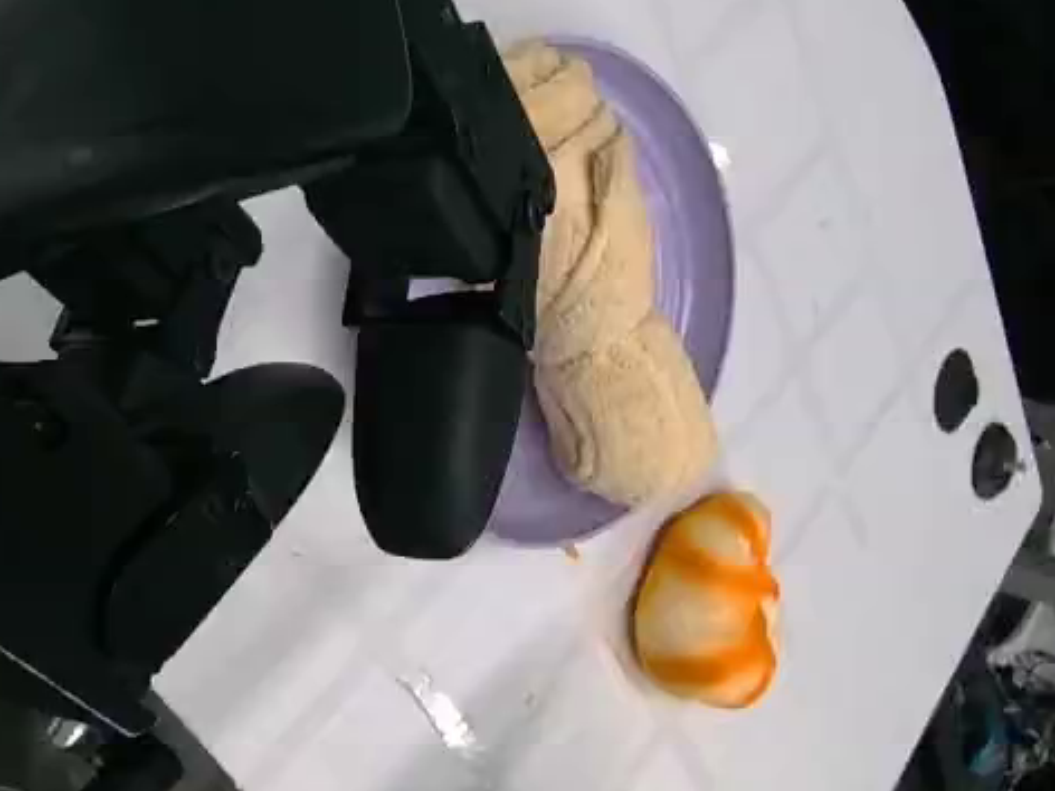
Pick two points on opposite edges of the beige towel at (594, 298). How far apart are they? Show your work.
Real size ≈ 18.1 cm
Edges: (526, 46), (649, 499)
Apparent size = √((649 − 526)² + (499 − 46)²) = 469 px
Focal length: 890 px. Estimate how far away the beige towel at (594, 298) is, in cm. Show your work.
Distance = focal length × real size / apparent size = 890 × 18.1 / 469 = 34.3 cm
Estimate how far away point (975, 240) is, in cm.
58.7
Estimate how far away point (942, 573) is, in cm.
61.6
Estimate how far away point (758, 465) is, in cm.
47.3
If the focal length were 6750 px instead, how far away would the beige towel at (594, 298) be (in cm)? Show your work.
Distance = focal length × real size / apparent size = 6750 × 18.1 / 469 = 260.5 cm
